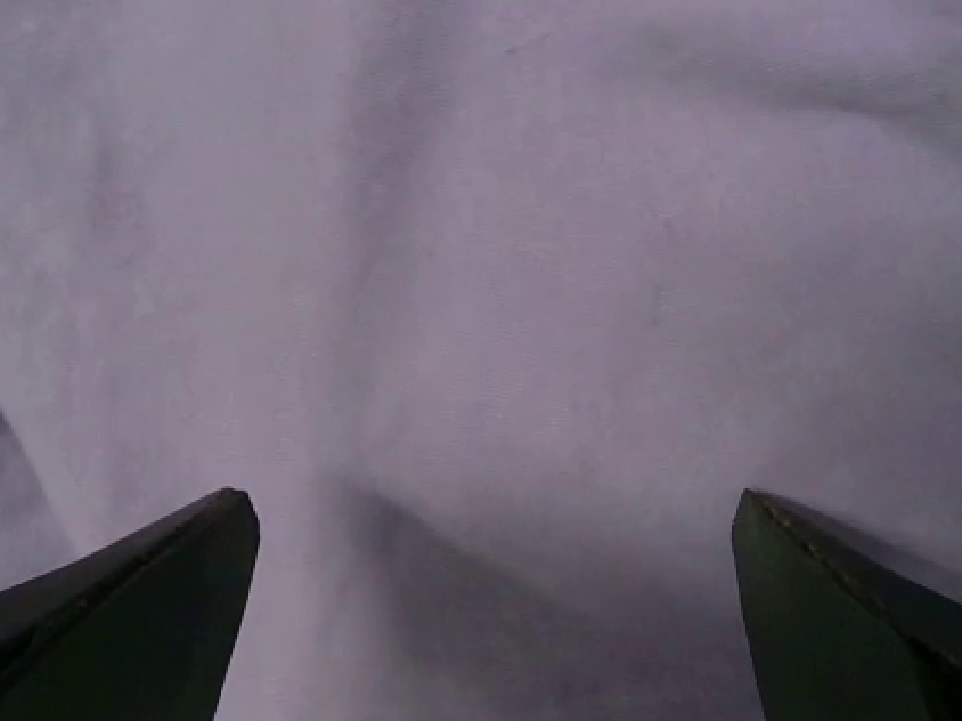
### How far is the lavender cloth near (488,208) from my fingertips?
2.1 inches.

